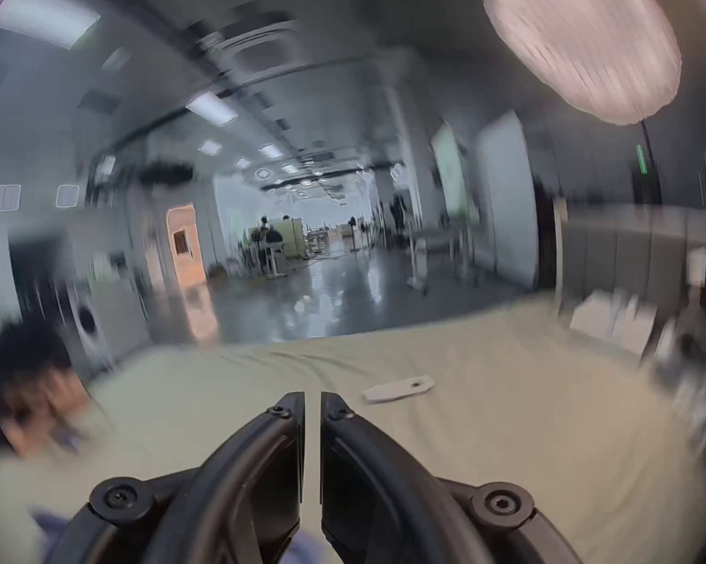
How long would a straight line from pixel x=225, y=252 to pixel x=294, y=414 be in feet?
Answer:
~22.4 ft.
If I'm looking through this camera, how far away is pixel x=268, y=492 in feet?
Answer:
~0.2 ft.
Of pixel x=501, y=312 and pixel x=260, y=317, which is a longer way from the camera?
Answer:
Pixel x=260, y=317.
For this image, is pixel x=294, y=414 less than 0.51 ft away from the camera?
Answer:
Yes.
